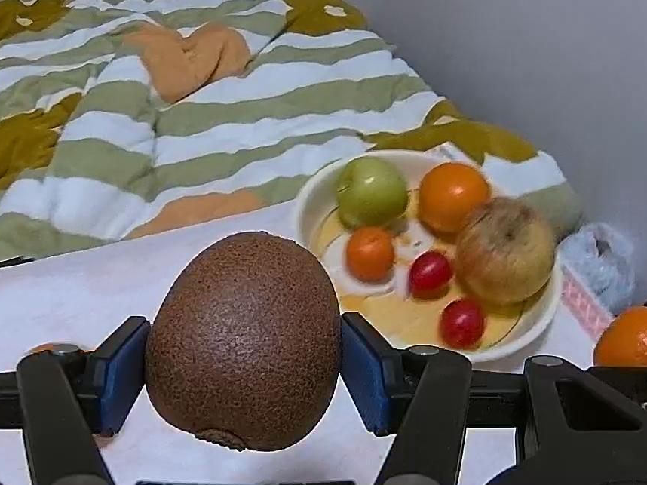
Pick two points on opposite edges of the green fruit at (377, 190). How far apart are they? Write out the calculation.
Physical size ≈ 5.2 cm
Edges: (336, 195), (407, 187)
Apparent size = √((407 - 336)² + (195 - 187)²) = 71 px
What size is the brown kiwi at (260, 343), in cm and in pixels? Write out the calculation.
Physical size ≈ 4.7 cm
Edges: (158, 313), (338, 367)
Apparent size = √((338 - 158)² + (367 - 313)²) = 188 px
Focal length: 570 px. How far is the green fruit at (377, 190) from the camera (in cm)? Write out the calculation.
Distance = focal length × physical size / apparent size = 570 × 5.2 / 71 = 41.7 cm
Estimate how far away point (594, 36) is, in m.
0.74
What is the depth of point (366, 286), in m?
0.38
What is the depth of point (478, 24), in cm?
99.3
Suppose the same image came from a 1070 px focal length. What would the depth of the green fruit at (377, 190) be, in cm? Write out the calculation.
Distance = focal length × physical size / apparent size = 1070 × 5.2 / 71 = 78.4 cm
